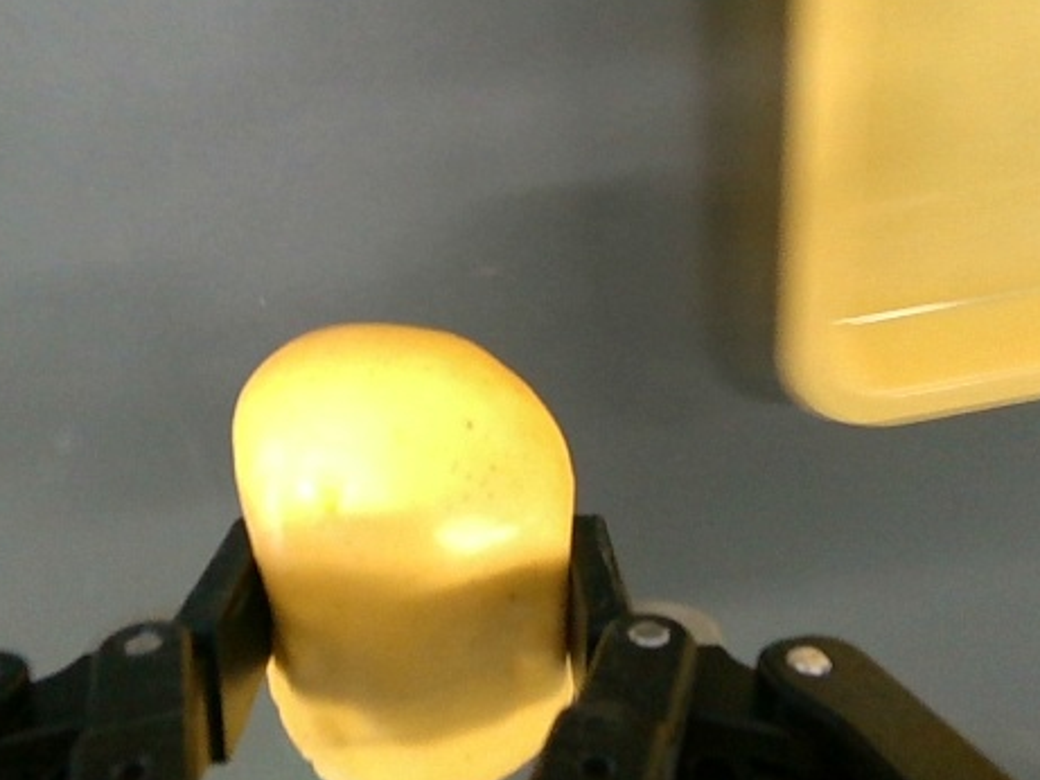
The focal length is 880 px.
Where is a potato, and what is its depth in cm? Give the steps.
Position in the image: (402, 467)
Opposite edges: (258, 562), (567, 562)
Apparent size = 567 - 258 = 309 px
Physical size ~ 5.1 cm
Depth = focal length * physical size / apparent size = 880 * 5.1 / 309 = 14.5 cm
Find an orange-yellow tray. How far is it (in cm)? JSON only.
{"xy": [989, 242], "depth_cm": 29.3}
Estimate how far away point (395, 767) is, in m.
0.14
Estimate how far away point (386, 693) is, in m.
0.14
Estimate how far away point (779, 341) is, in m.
0.31
